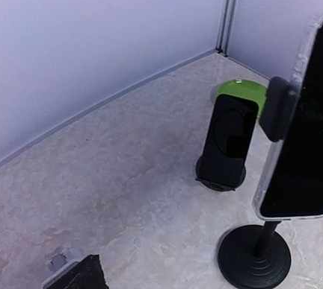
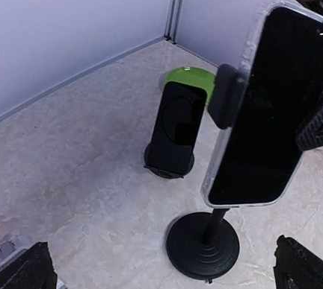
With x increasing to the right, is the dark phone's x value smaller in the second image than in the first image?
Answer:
Yes.
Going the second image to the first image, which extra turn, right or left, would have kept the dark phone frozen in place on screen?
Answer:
Right.
